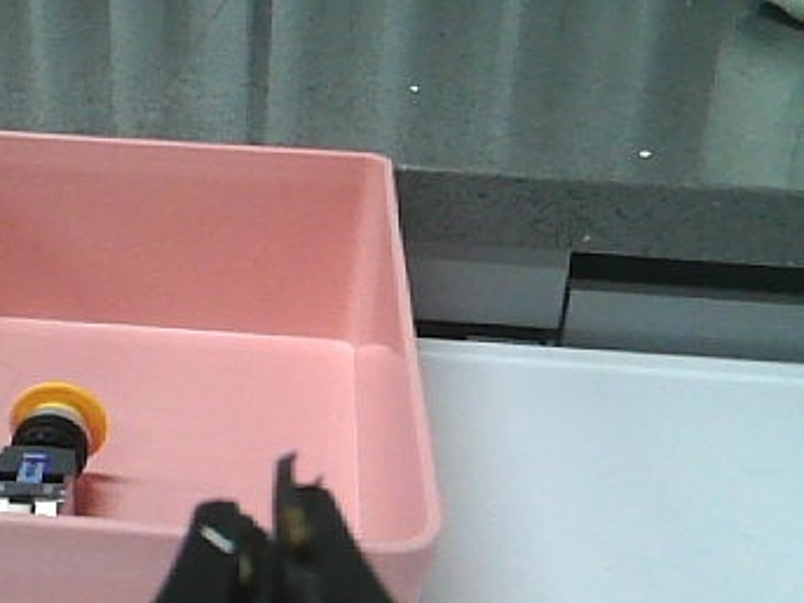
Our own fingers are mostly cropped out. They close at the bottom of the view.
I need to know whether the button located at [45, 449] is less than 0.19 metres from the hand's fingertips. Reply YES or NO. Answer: NO.
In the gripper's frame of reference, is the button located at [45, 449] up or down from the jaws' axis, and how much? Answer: 0.136 metres down.
